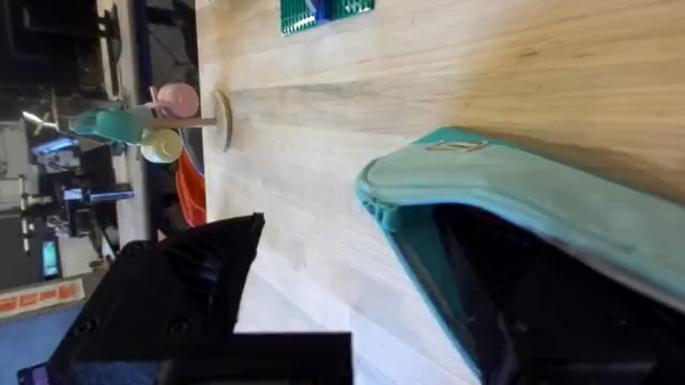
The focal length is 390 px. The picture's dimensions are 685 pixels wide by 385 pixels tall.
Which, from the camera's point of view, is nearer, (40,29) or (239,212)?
(239,212)

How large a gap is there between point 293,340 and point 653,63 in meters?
0.205

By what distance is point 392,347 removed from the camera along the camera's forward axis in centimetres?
36.0

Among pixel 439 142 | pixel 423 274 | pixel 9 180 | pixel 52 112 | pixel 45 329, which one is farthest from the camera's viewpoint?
pixel 9 180

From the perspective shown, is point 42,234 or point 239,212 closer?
point 239,212

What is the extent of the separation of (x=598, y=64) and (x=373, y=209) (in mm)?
139

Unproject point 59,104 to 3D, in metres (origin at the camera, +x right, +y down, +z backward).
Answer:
(-1.365, -0.392, -1.855)

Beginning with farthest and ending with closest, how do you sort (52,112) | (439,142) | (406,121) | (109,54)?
(109,54)
(52,112)
(406,121)
(439,142)

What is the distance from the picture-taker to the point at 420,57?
0.299 metres

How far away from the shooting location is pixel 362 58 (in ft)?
1.152

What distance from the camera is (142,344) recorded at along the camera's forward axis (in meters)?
0.102

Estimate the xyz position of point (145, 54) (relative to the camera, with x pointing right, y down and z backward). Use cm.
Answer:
(-97.1, -64.0, -188.1)

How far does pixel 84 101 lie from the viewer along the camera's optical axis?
6.561ft

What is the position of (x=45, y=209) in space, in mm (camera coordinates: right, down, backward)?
(-2589, 192, -3358)

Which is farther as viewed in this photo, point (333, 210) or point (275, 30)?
point (275, 30)

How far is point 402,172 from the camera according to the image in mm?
220

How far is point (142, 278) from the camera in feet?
0.424

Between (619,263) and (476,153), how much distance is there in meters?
0.097

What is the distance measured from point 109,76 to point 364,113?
99.44 inches

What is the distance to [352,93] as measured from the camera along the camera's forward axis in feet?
1.206

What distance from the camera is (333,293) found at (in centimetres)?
43.2

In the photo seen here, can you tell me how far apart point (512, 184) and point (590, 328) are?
0.093 m

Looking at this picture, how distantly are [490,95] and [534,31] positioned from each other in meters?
0.044
